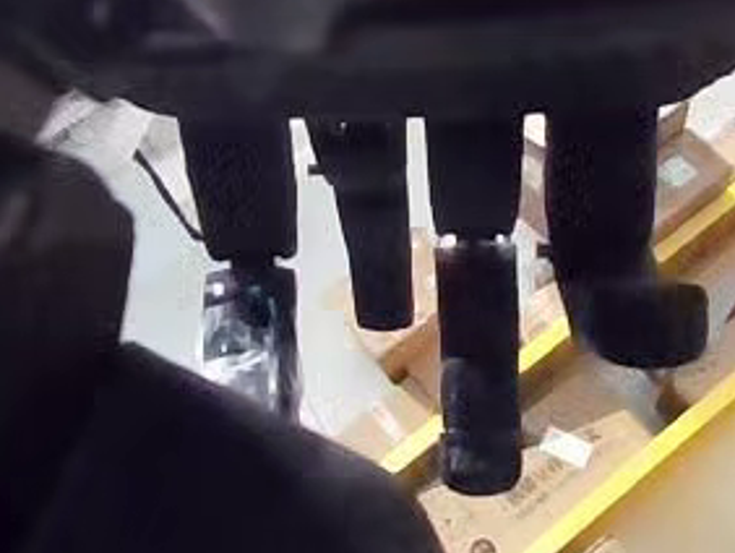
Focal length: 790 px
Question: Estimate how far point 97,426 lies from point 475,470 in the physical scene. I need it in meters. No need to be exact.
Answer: Roughly 0.11 m

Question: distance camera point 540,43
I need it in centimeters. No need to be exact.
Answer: Roughly 6 cm

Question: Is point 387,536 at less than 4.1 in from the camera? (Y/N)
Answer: Y

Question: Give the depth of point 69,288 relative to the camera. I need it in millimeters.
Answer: Roughly 63 mm

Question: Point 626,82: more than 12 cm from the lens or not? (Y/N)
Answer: N

